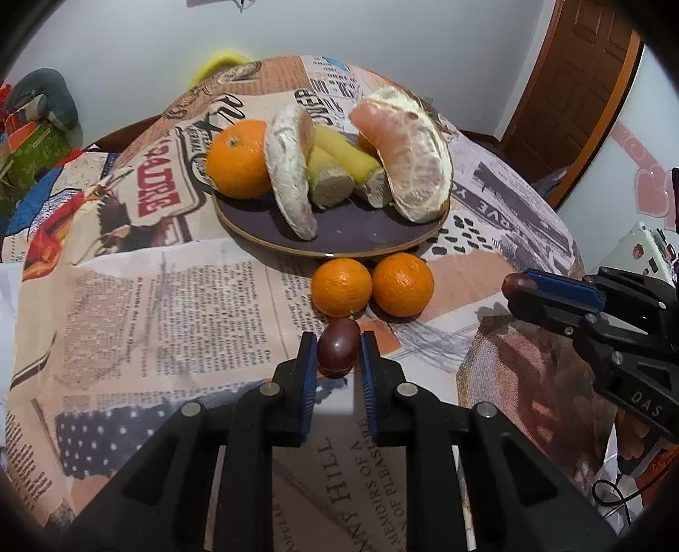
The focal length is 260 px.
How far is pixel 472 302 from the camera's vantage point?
0.524 ft

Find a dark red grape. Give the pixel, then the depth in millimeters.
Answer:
[338, 349], 115 millimeters

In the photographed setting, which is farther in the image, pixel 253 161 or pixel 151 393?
pixel 253 161

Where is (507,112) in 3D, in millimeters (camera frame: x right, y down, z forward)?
(1411, -1364, 1558)

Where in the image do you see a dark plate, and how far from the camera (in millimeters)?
(340, 229), 180 millimeters

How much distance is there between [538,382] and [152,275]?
263 millimetres

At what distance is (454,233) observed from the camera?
0.20m

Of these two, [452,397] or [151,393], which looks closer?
[151,393]

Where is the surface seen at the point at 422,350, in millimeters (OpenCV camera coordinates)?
(46, 43, 139)

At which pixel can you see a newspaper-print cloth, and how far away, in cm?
(170, 297), 13.1 cm

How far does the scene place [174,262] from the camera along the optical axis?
0.471 ft

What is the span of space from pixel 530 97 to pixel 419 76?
0.99 meters

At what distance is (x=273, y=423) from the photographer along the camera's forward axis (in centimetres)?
6.8

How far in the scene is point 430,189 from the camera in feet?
0.55

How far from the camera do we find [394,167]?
6.89 inches

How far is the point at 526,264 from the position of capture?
190mm

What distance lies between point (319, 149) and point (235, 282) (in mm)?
122

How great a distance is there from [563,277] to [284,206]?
0.17m

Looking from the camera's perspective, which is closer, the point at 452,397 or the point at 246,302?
the point at 452,397

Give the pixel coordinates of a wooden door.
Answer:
(582, 77)

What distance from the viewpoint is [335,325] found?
0.12 m
